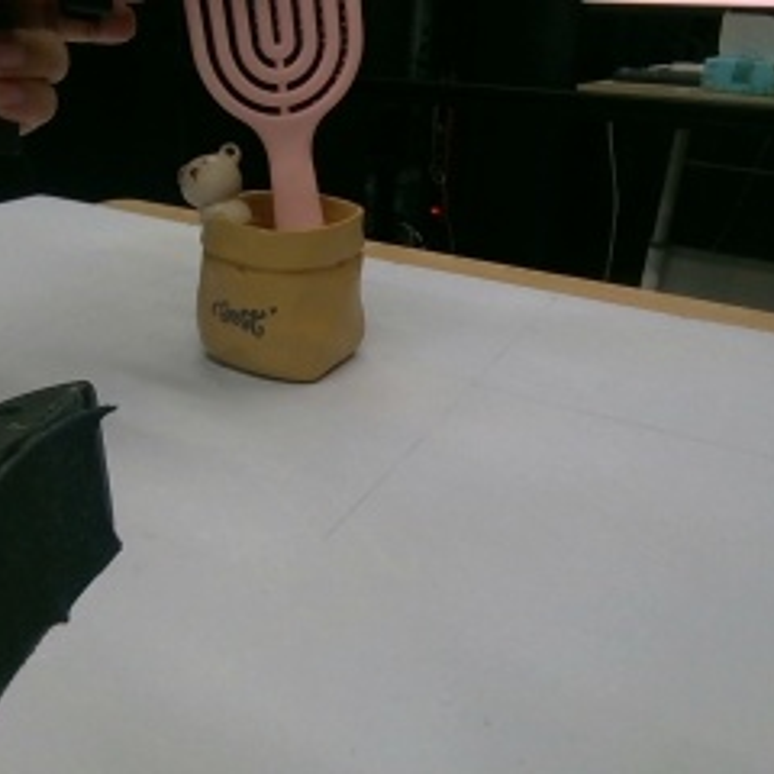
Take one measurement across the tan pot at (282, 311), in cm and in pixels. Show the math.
Actual size ≈ 7.6 cm
Edges: (201, 287), (359, 287)
Size in the image = 359 − 201 = 158 px
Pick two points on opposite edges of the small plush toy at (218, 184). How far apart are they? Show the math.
Actual size ≈ 2.6 cm
Edges: (183, 190), (240, 181)
Size in the image = √((240 − 183)² + (190 − 181)²) = 58 px
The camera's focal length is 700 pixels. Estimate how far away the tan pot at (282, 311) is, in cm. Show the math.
Distance from the camera = focal length × actual size ÷ size in the image = 700 × 7.6 ÷ 158 = 33.7 cm
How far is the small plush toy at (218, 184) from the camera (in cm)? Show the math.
Distance from the camera = focal length × actual size ÷ size in the image = 700 × 2.6 ÷ 58 = 31.4 cm
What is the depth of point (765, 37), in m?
1.146
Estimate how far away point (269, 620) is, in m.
0.207
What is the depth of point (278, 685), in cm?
18.7
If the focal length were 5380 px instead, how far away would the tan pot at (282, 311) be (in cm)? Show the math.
Distance from the camera = focal length × actual size ÷ size in the image = 5380 × 7.6 ÷ 158 = 258.8 cm
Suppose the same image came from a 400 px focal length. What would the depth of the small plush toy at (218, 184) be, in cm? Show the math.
Distance from the camera = focal length × actual size ÷ size in the image = 400 × 2.6 ÷ 58 = 17.9 cm
